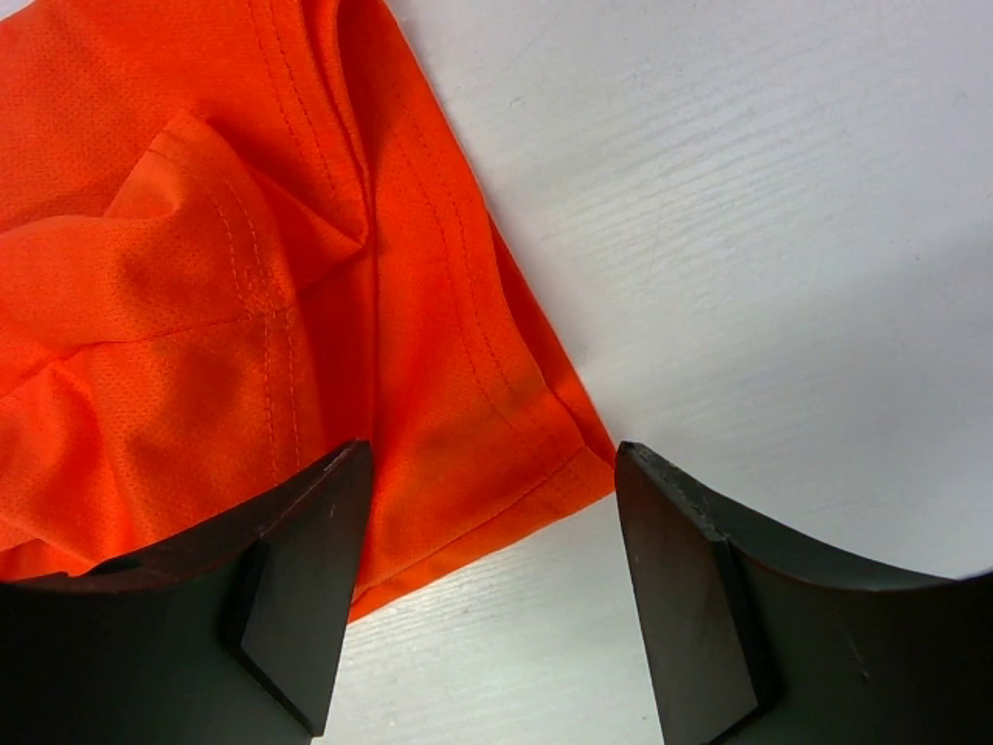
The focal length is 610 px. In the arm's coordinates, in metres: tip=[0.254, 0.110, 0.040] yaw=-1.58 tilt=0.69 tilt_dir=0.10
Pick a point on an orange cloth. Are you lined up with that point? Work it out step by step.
Orange cloth: at (259, 272)
Where the gripper would land if lowered straight down: (502, 421)
Error right in the image ≈ -0.061 m
Error up in the image ≈ 0.044 m
Image right, in the arm's axes = (cos(yaw), sin(yaw)) = (cos(-1.58), sin(-1.58)) = (-0.009, -1.000)
Image up, in the arm's axes = (-sin(yaw), cos(yaw)) = (1.000, -0.009)
Move = error right × image right + error up × image up = -0.061 × (-0.009, -1.000) + 0.044 × (1.000, -0.009) = (0.045, 0.061) m
Target = tip + move = (0.254, 0.110) + (0.045, 0.061) = (0.299, 0.171) m
Length of the move = √(0.045² + 0.061²) = 0.076 m
Lined up (within 0.02 m)? 0.076 ≥ 0.02, so no
